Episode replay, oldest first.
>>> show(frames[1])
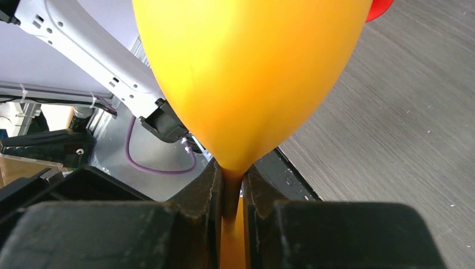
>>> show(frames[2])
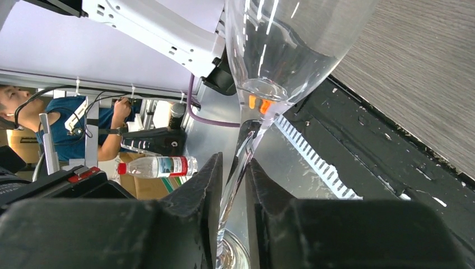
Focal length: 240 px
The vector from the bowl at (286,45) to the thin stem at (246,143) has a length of 5.0 centimetres.
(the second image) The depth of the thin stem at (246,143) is 12.3 centimetres.
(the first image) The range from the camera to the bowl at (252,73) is 7.7 centimetres.
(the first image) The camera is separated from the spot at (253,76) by 7.7 centimetres.
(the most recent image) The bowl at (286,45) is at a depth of 10.1 centimetres.
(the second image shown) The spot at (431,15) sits 27.9 centimetres from the camera.
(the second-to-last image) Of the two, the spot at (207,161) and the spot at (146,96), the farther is the spot at (207,161).
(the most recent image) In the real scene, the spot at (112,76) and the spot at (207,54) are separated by 41.0 centimetres, point to point.
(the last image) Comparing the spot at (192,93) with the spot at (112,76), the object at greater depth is the spot at (192,93).
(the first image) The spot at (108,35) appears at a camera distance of 33.2 centimetres.
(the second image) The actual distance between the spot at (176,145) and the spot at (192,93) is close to 19.6 centimetres.
